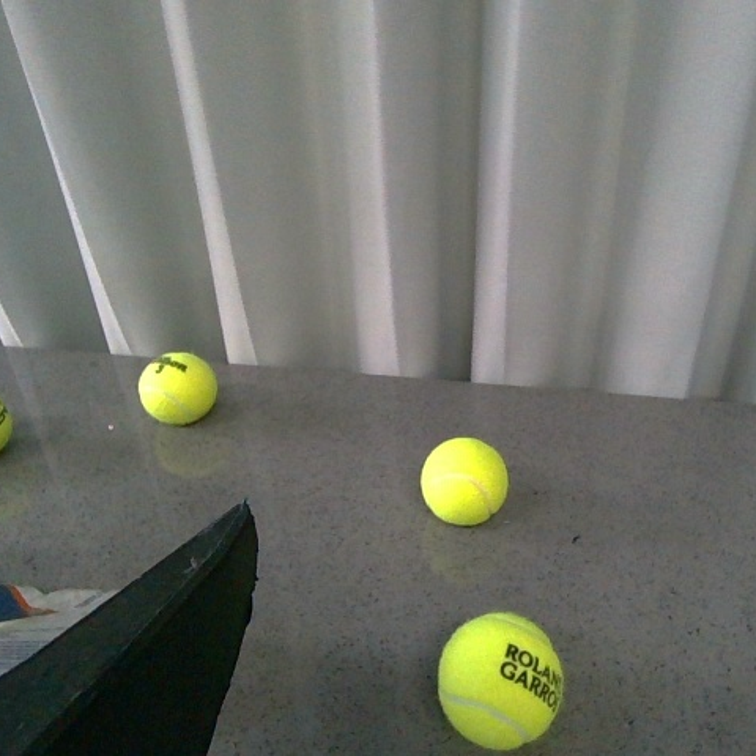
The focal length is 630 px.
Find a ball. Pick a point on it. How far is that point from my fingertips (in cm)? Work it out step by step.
Where the fingertips would meet: pixel (506, 526), depth ≈ 10.0 cm
Ball: pixel (500, 668), depth ≈ 30.7 cm
Ahead = object depth - fingertip depth = 30.7 - 10.0 = 20.7 cm
Right of the fingertips ≈ 1.3 cm
Down from the fingertips ≈ 11.7 cm
Straight-line distance = √(ahead² + right² + down²) = √(20.7² + 1.3² + 11.7²) = 23.8 cm
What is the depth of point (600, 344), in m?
0.69
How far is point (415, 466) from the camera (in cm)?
55.8
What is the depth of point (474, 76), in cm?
55.4
